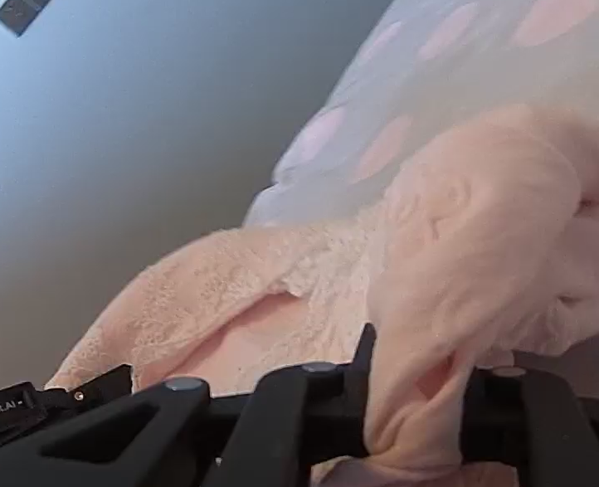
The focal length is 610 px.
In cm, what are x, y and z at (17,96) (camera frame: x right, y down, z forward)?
(-66.6, -31.9, 130.6)

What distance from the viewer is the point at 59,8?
133.3 centimetres

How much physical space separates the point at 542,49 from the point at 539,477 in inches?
15.01

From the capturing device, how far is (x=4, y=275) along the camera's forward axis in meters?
1.306

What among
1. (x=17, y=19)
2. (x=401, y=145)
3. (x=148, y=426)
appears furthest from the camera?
(x=17, y=19)

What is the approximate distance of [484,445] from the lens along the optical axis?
8.7 cm

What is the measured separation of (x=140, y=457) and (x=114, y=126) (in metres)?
1.419

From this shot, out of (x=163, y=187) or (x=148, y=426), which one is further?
(x=163, y=187)

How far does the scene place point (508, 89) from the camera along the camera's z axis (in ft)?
1.286

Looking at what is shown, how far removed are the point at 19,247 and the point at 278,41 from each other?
822 millimetres

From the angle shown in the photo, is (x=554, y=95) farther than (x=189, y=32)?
No

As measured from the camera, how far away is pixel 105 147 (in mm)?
1390

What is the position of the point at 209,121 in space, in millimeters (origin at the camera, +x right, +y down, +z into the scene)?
(-224, -291, 1487)

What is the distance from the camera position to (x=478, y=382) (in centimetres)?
9.4

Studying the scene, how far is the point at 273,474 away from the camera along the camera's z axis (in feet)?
0.228

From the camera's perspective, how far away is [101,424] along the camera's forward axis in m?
0.081

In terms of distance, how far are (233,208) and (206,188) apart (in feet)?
0.266

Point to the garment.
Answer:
[509, 215]
